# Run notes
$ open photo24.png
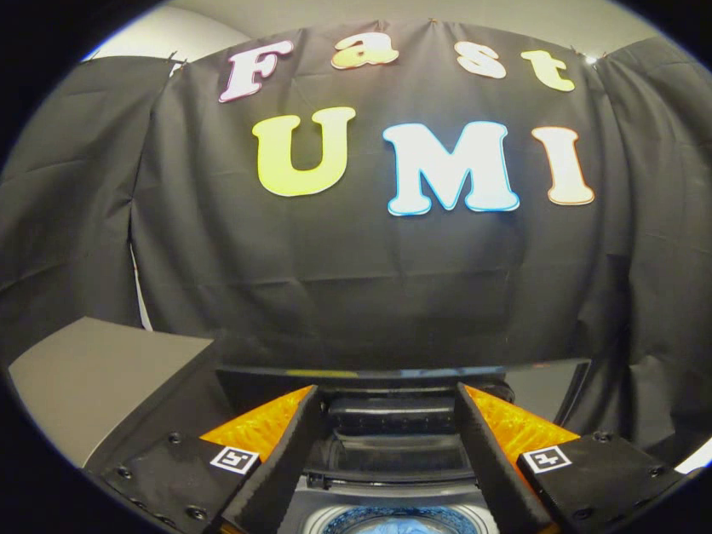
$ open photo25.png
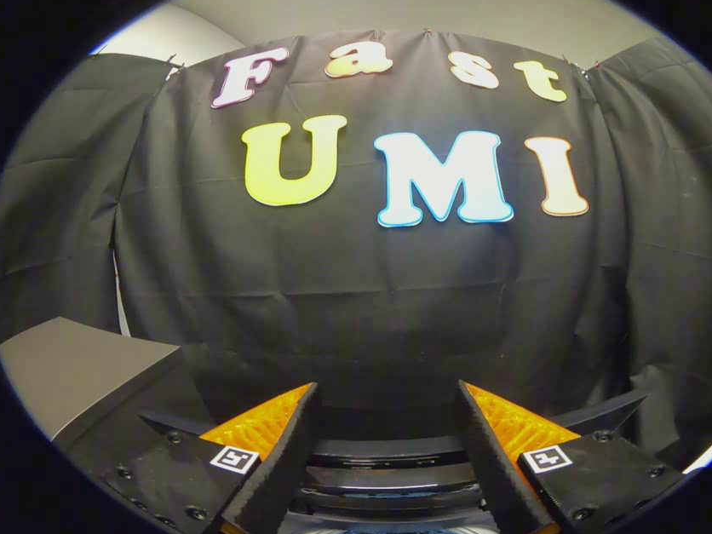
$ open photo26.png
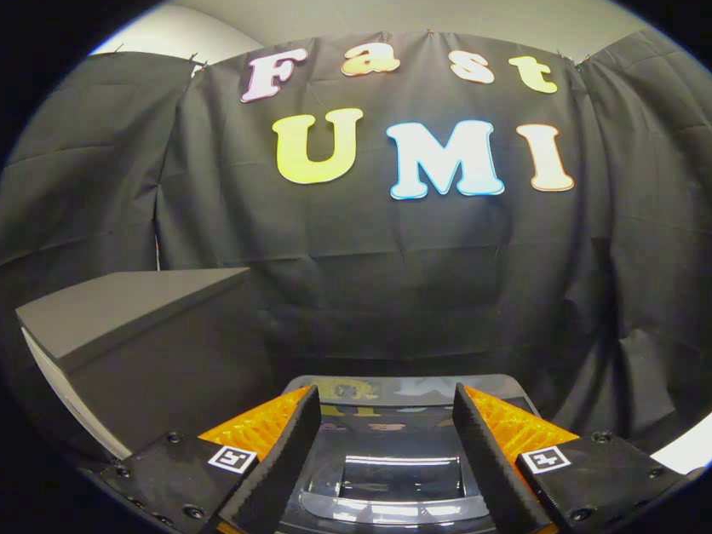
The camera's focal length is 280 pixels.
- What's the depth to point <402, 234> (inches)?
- About 33.2 in.
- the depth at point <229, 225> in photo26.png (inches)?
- 35.9 in or so.
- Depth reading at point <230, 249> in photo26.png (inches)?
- I'd say 36.2 in.
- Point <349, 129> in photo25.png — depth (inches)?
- About 28.4 in.
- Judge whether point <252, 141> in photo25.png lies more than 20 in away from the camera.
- Yep
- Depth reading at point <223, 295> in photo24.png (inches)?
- 32.6 in from the camera.
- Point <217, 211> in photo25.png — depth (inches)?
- 29.6 in or so.
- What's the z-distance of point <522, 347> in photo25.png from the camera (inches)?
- About 26.0 in.
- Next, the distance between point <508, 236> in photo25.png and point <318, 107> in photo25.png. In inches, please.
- Roughly 28.2 in in a straight line.
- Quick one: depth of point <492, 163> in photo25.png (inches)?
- It's 25.6 in away.
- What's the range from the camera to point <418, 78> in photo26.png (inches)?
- 30.8 in from the camera.
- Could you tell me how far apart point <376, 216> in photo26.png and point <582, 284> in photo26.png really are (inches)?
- I'd say 30.6 in.
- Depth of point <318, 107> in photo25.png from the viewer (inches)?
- Looks like 29.0 in.
